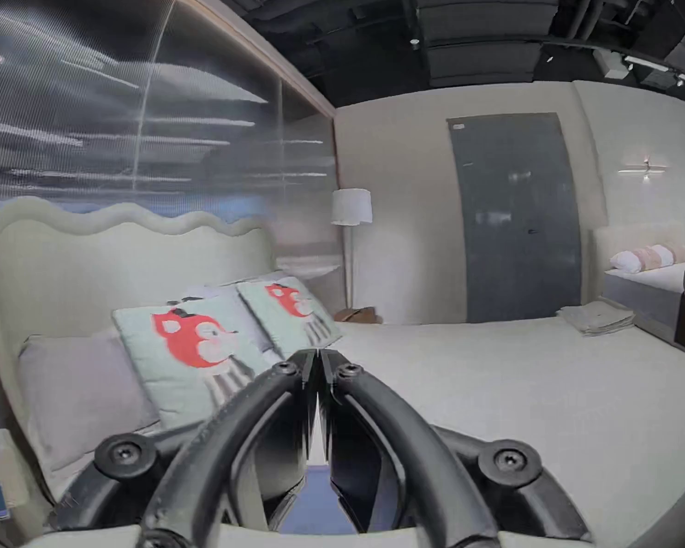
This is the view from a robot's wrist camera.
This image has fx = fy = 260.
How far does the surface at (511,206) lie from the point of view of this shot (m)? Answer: 2.413m.
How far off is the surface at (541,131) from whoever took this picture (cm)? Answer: 213.4cm.
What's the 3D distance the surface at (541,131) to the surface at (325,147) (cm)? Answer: 258.1cm.
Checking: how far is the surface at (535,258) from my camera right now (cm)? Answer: 238.0cm.
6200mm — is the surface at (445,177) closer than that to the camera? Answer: Yes.
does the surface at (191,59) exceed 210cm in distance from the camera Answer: No.
